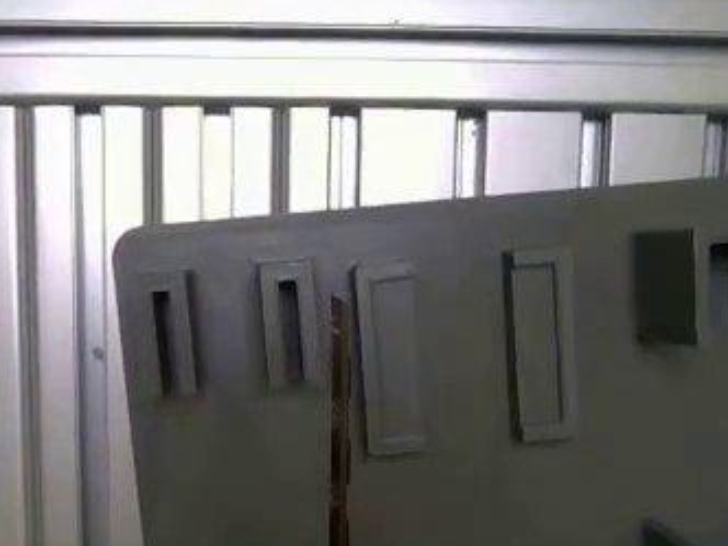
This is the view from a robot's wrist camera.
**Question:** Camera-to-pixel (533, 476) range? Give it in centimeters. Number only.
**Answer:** 27.6

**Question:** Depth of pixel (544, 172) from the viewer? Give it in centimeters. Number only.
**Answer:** 28.3

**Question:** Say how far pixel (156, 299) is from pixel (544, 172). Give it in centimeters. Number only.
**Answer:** 12.7

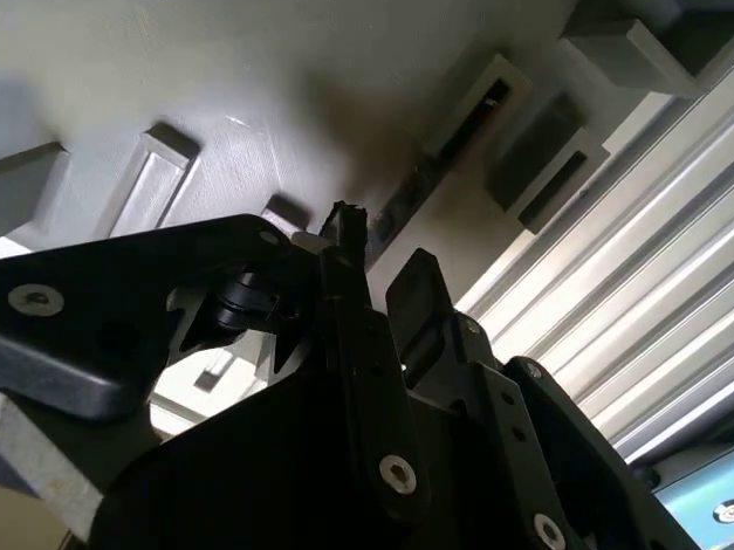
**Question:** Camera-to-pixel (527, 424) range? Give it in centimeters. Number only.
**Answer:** 8.6

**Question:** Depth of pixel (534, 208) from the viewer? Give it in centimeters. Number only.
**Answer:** 15.9

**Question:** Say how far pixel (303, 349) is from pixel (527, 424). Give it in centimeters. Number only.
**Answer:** 4.7

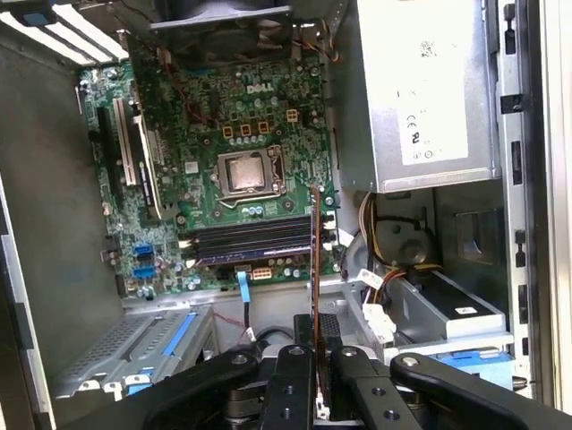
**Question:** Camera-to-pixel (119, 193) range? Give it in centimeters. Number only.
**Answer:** 36.9

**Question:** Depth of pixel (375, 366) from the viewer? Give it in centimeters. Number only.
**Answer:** 11.0

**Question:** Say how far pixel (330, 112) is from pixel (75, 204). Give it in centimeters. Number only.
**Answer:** 26.7

